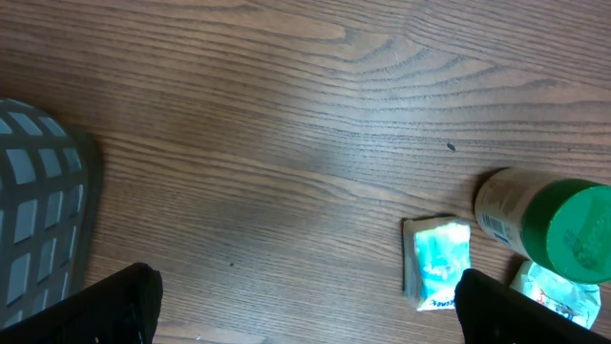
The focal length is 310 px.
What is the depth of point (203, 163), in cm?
26.4
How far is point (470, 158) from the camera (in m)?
0.270
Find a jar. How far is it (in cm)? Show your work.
Location: (541, 209)
Opposite edges: (538, 263), (555, 175)
Apparent size = sqrt((555 - 538)^2 + (263 - 175)^2) = 90 px
True size: about 6.2 cm
Distance from the camera = focal length * true size / apparent size = 310 * 6.2 / 90 = 21.4 cm
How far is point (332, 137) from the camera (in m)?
0.264
